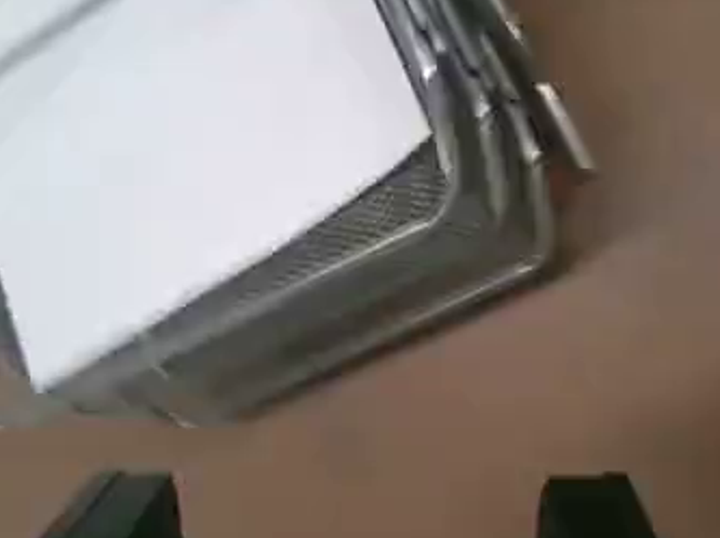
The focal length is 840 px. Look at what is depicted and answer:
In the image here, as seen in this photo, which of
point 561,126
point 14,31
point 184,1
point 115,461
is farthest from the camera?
point 115,461

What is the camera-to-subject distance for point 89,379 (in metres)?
0.36

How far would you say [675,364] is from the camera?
1.343ft

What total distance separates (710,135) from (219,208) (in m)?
0.24

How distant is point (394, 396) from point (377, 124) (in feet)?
0.70

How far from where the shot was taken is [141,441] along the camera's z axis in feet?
1.78

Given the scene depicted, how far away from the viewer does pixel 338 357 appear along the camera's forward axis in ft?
1.48

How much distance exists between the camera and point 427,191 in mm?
295

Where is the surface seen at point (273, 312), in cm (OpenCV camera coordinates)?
(-3.3, 1.7, 33.3)

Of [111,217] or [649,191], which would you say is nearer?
[111,217]

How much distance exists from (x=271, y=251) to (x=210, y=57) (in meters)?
0.08

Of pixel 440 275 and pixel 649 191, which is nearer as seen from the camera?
pixel 440 275

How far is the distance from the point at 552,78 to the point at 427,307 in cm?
14.0

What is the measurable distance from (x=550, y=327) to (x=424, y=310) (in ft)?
0.23

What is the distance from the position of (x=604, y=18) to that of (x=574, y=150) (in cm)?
7.2

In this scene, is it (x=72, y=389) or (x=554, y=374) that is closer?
(x=72, y=389)

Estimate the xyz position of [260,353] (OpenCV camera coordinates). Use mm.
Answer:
(-45, 39, 395)

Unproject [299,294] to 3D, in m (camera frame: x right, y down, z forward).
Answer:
(-0.023, 0.010, 0.327)

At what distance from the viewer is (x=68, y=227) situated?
0.37m

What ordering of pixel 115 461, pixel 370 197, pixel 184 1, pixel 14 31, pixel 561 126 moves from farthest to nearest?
pixel 115 461 > pixel 561 126 > pixel 14 31 > pixel 184 1 > pixel 370 197

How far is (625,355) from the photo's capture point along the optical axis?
1.377 feet

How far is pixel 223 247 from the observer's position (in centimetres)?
33.1

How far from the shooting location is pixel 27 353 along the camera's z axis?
37.1cm
